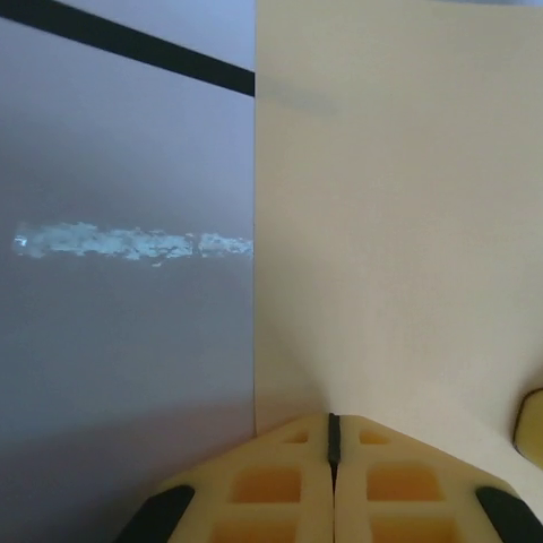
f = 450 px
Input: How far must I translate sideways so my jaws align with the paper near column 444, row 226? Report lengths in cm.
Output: 2.5 right
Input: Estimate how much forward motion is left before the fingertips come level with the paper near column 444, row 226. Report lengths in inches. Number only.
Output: 1.2
